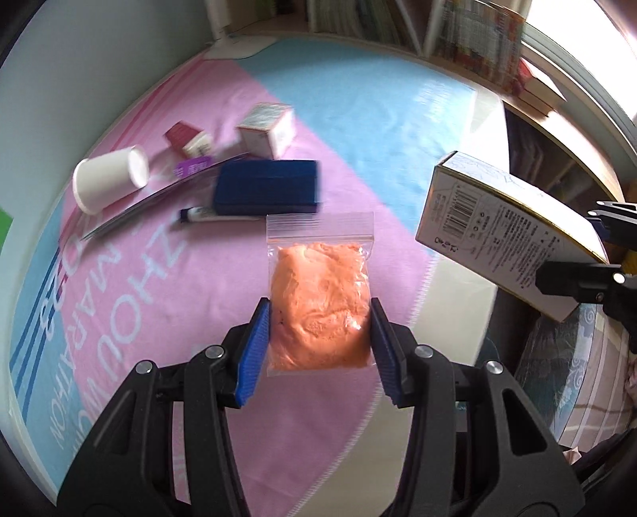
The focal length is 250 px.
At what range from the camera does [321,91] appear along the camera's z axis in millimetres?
278

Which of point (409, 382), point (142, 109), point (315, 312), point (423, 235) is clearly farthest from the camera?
point (142, 109)

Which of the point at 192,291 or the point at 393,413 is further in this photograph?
the point at 192,291

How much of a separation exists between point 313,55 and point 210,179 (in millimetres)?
304

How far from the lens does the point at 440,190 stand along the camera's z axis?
0.375ft

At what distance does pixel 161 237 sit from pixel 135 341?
103mm

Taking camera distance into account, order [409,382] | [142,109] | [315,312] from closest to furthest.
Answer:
[409,382] → [315,312] → [142,109]

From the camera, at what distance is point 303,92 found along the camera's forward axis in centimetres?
27.9

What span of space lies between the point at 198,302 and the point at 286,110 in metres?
0.187

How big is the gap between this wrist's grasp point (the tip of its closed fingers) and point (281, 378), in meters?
0.069

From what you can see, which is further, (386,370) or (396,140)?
(396,140)

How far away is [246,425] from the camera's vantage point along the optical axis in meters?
0.143

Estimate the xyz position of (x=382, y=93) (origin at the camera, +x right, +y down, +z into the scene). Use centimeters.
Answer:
(8.5, -21.1, 27.6)

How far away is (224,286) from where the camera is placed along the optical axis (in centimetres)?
18.4

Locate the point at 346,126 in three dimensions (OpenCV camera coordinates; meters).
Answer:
(0.031, -0.137, 0.248)

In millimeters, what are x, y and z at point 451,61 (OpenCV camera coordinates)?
(293, -417, 366)

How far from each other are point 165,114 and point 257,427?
0.422 meters

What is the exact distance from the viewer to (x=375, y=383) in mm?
154

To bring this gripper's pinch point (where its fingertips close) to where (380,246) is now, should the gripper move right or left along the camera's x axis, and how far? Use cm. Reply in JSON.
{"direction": "right", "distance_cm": 4.9}

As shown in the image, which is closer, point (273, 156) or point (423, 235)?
point (423, 235)

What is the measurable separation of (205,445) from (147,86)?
2.028 ft

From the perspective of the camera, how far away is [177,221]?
0.686 feet

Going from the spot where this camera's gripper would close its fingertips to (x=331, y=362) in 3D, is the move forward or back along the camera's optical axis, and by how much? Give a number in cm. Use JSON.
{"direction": "back", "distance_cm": 3.2}

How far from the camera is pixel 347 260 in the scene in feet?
0.375

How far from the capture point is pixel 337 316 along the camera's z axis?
0.340ft

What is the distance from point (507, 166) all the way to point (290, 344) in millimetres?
318

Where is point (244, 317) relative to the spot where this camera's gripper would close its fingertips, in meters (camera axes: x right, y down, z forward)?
(-0.056, 0.016, 0.045)
